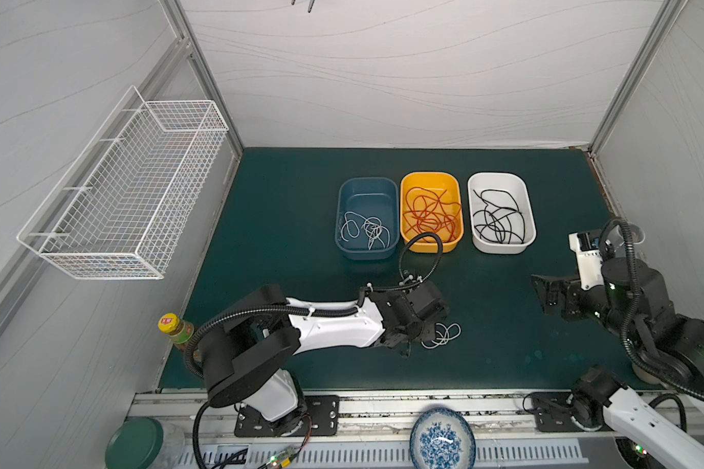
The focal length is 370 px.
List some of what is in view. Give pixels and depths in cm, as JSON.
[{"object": "blue plastic bin", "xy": [368, 209], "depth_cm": 108.2}, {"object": "white plastic bin", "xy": [503, 221], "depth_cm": 104.8}, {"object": "blue white patterned plate", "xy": [442, 448], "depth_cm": 71.0}, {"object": "white wire basket", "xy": [119, 211], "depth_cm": 68.6}]
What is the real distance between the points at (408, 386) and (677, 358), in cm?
51.3
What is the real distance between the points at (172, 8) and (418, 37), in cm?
58.5
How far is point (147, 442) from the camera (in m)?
0.630
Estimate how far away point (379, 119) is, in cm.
116.3
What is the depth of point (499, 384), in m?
0.792
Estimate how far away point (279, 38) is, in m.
0.961
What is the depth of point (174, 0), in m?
0.870
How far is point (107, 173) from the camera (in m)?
0.667
